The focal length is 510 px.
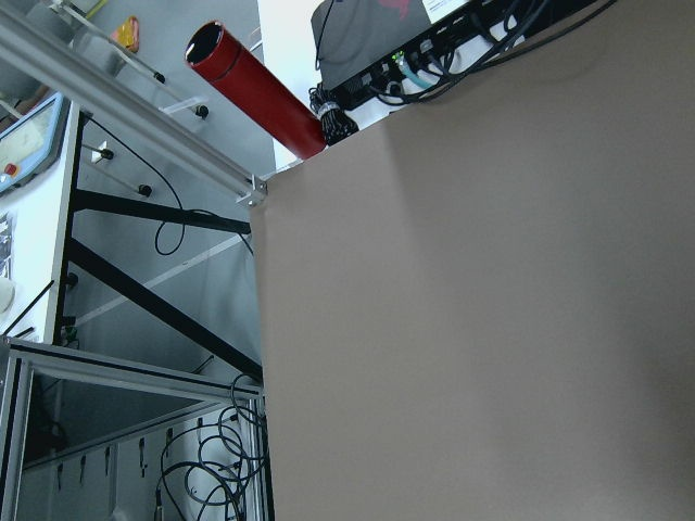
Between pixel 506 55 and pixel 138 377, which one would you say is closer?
pixel 506 55

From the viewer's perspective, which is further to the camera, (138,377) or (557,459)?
(138,377)

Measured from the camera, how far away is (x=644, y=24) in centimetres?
49.0

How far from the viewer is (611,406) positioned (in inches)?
15.50

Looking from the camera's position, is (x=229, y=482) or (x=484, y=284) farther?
(x=229, y=482)

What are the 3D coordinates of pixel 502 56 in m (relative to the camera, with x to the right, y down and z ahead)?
(0.171, -0.230, 0.561)

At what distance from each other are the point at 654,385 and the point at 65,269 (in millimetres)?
1036

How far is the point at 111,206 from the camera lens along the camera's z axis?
125.2 centimetres

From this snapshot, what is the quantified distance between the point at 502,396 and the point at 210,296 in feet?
4.714

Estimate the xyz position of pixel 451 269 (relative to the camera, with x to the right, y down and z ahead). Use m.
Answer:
(0.104, 0.006, 0.507)

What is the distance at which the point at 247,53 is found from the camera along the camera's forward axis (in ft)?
1.863

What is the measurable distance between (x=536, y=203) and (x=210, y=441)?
1.150 meters

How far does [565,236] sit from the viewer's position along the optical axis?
461 millimetres

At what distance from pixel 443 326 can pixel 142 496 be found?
124.9 centimetres

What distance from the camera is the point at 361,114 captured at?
2.190ft

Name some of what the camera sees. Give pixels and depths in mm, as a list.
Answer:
- red cylinder [255, 93]: 581 mm

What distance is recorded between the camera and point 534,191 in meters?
0.492

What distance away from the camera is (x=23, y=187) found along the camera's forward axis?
1.205m
